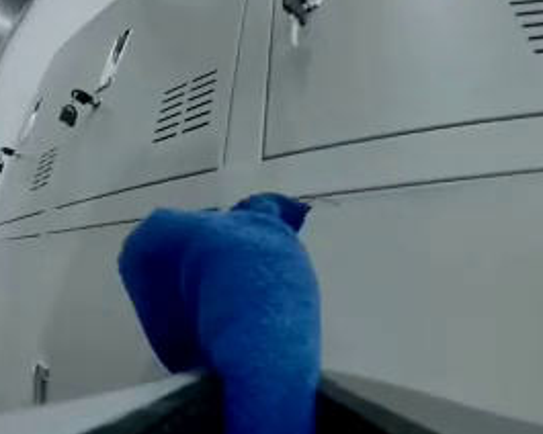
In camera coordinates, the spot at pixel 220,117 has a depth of 234 mm.
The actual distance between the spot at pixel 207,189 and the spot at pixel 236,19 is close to 179 mm.
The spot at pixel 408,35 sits 176 mm from the camera.
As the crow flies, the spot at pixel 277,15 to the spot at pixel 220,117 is 109 mm.
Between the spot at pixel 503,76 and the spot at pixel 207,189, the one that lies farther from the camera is the spot at pixel 207,189.
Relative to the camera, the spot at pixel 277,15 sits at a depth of 242 mm.
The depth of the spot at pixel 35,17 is 572 mm.
